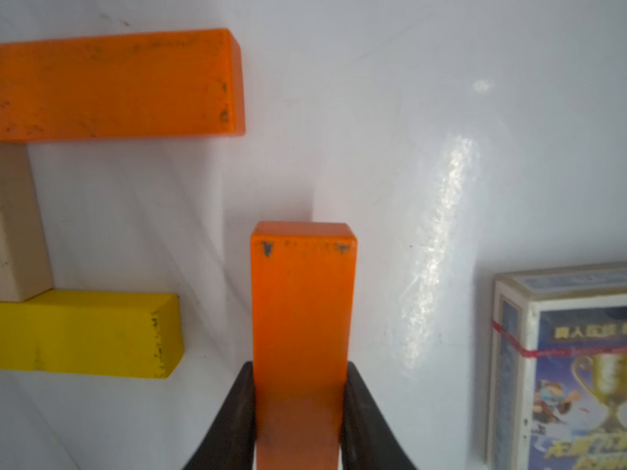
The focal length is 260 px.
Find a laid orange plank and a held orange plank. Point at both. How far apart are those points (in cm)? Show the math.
Laid orange plank: at (105, 86), depth: about 8.4 cm
Held orange plank: at (303, 308), depth: about 7.3 cm
Gap in the image plane: about 8.9 cm
Depth gap = 8.4 - 7.3 = 1.1 cm
Distance = sqrt(gap in the image plane^2 + depth gap^2) = sqrt(8.9^2 + 1.1^2) = 9.0 cm
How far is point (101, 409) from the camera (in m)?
0.130
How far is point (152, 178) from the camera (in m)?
0.104
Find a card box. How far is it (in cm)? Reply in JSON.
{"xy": [585, 367], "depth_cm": 8.9}
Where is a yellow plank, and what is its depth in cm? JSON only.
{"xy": [68, 333], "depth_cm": 10.5}
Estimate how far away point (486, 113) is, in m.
0.091
